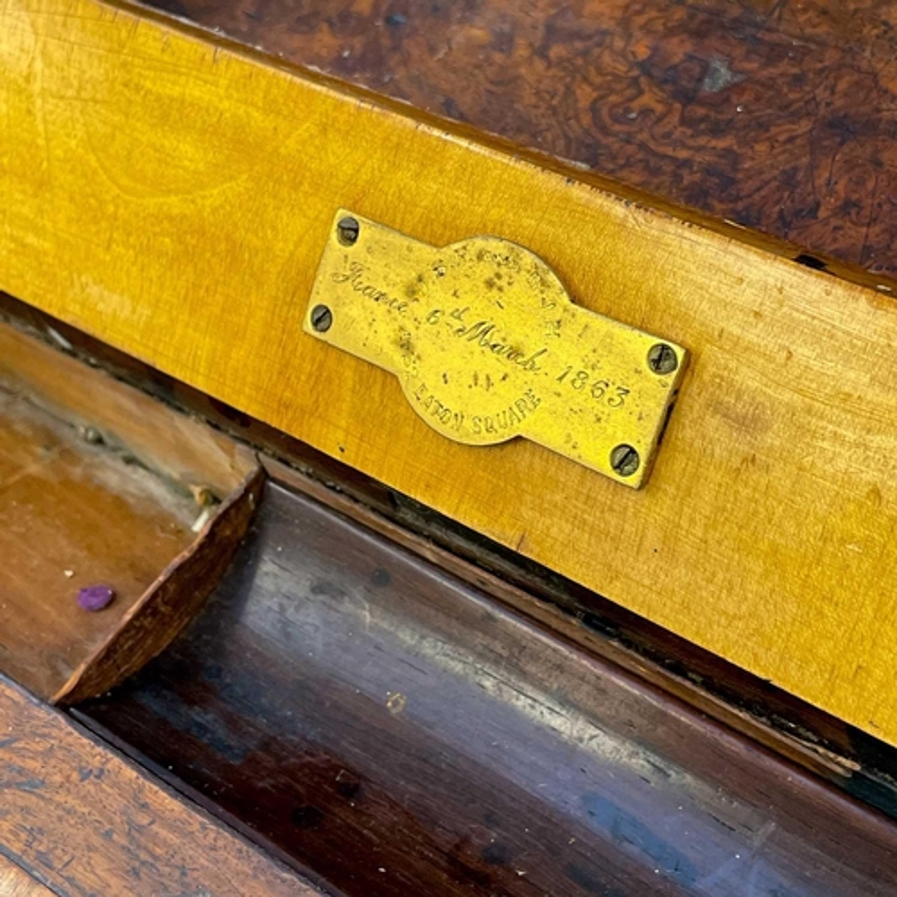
Input: What's the depth to the curved wooden edge near (x=169, y=600)? Answer in meters. No need to be exact.
Output: About 0.25m from the camera.
Input: I want to know how far point (x=734, y=625) is from the camera. Answer in meters. No need to be exact.
Output: Roughly 0.21m from the viewpoint.
Input: Can you tell how far point (x=449, y=576) is from the camera? Answer in meters. No need to be exact.
Output: 0.25m.
Input: distance camera point (x=671, y=126)
Answer in meters. No need to be exact.
Output: It's about 0.26m away.
Input: Straight-line distance, point (x=671, y=126) to the curved wooden edge near (x=169, y=600)? Answer in meters. No need to be exact.
Output: Estimated: 0.10m.
